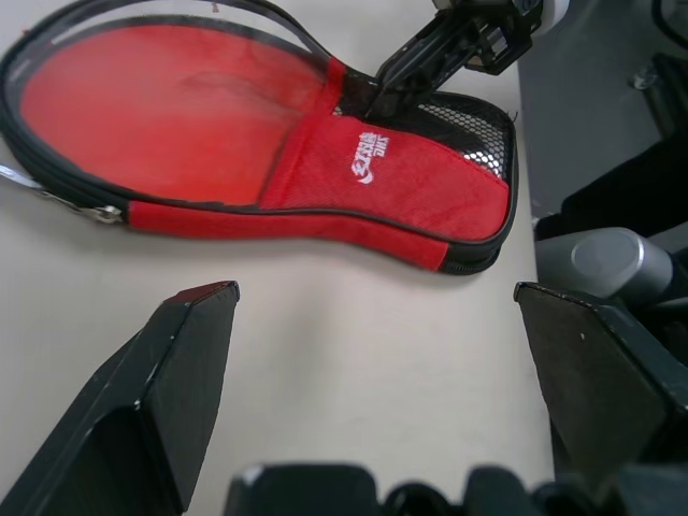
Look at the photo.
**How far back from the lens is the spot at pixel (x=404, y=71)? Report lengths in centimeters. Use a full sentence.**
The distance from the camera to the spot at pixel (x=404, y=71) comes out to 22.4 cm.

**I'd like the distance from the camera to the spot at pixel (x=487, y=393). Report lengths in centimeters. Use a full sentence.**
Measured from the camera, the spot at pixel (x=487, y=393) is 19.7 cm away.

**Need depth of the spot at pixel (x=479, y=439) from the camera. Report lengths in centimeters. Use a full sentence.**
In this image, the depth of the spot at pixel (x=479, y=439) is roughly 18.6 cm.

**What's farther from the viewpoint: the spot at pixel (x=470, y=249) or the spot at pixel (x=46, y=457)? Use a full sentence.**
Between the spot at pixel (x=470, y=249) and the spot at pixel (x=46, y=457), the object deeper in the scene is the spot at pixel (x=470, y=249).

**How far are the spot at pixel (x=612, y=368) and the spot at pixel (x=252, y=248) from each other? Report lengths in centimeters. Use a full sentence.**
Going straight from the spot at pixel (x=612, y=368) to the spot at pixel (x=252, y=248) covers 16.9 cm.

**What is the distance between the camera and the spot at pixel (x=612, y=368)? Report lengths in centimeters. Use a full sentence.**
From where the picture was taken, the spot at pixel (x=612, y=368) is about 6.9 cm away.

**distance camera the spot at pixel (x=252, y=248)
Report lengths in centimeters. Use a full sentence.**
The picture puts the spot at pixel (x=252, y=248) at a depth of 21.0 cm.

